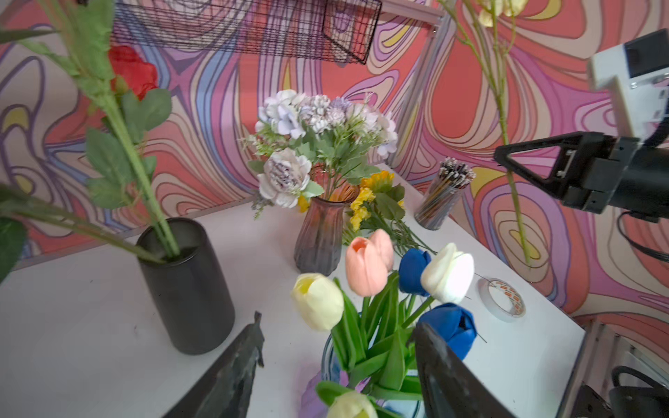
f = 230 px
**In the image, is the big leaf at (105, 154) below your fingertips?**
no

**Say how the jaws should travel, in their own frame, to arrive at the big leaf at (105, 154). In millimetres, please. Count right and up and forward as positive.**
[-243, 22, 181]

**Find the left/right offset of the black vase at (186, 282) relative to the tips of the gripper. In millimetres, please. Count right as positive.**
-174

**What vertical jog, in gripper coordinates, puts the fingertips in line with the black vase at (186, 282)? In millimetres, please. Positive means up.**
-110

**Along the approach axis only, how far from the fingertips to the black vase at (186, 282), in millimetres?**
143

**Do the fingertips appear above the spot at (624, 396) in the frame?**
yes

